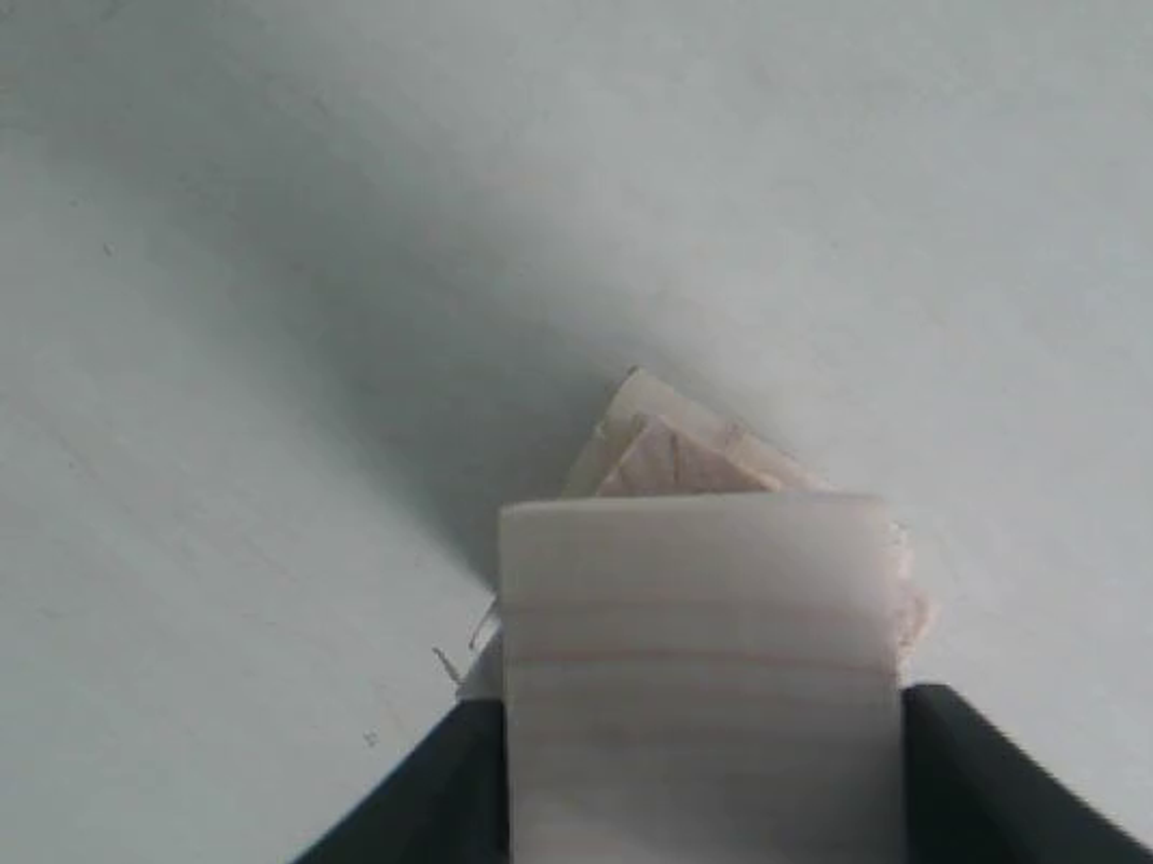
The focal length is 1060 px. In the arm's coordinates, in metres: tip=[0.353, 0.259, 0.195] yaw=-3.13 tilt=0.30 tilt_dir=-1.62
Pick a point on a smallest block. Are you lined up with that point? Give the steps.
Smallest block: pixel (700, 668)
Going straight down, the gripper lands at: (701, 775)
Error right in the picture ≈ -0.001 m
Error up in the picture ≈ 0.014 m
Picture right, in the arm's axes = (cos(yaw), sin(yaw)) = (cos(-3.13), sin(-3.13)) = (-1.000, -0.012)
Picture up, in the arm's axes = (-sin(yaw), cos(yaw)) = (0.012, -1.000)
Move = error right · picture right + error up · picture up = -0.001 · (-1.000, -0.012) + 0.014 · (0.012, -1.000) = (0.001, -0.014) m
Goal = tip + move = (0.353, 0.259) + (0.001, -0.014) = (0.354, 0.245) m
Distance to move = √(0.001² + (-0.014)²) = 0.014 m
Lined up (within 0.02 m)? 0.014 < 0.02, so yes
